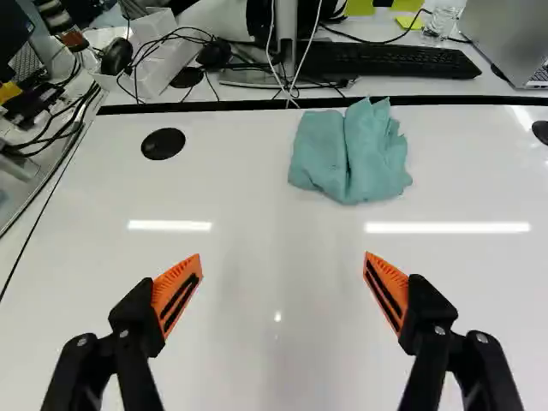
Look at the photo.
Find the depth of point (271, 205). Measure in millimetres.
Around 350 mm.
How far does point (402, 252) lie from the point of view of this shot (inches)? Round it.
It's 12 in away.
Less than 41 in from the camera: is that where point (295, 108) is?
yes
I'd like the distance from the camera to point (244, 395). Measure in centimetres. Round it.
Around 23 cm.
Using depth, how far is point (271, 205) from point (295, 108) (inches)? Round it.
I get 11 in.
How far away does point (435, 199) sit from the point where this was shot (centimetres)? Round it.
Depth: 35 cm.
